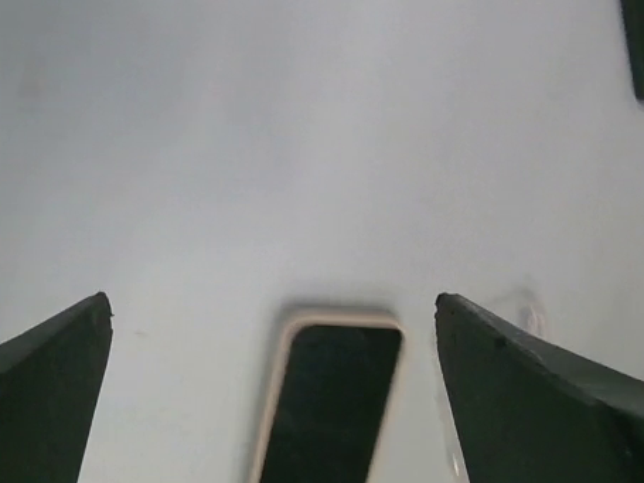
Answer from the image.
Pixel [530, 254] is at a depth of 33.9 cm.
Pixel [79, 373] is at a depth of 12.2 cm.
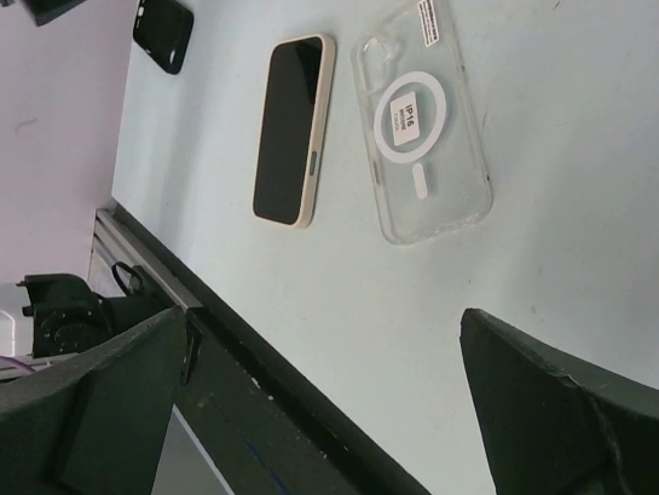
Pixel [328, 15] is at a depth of 37.0 cm.
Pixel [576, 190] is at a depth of 23.0 cm.
